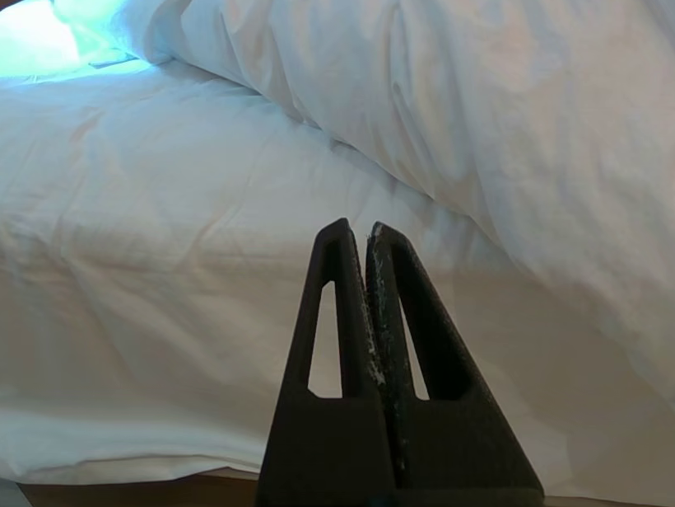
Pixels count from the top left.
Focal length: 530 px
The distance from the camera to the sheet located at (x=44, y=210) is 389 millimeters.
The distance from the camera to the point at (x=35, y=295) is 412 millimeters.
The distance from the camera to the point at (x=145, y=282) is 388 millimeters.
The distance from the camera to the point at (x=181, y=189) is 391 millimeters.
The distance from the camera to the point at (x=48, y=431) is 483 millimeters.
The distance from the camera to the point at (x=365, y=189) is 381 millimeters.
